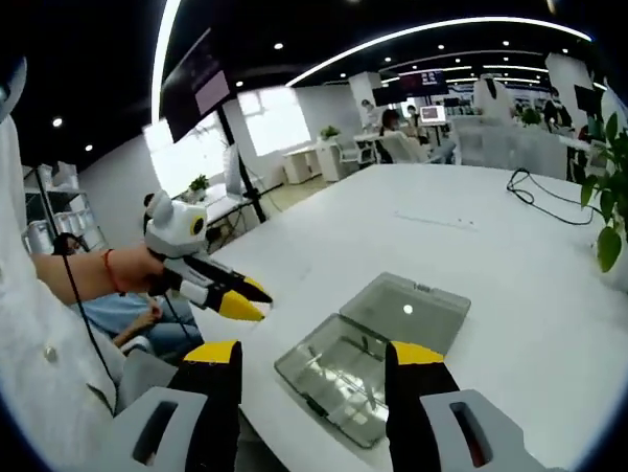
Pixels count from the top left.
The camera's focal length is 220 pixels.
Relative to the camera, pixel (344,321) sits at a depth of 28.7 cm.
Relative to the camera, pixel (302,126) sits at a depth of 541.0 cm.
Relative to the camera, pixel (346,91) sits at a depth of 588.3 cm.
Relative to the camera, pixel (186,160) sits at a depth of 408.1 cm.
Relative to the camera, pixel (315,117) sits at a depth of 552.1 cm.
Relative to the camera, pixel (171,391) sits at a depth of 5.1 cm.
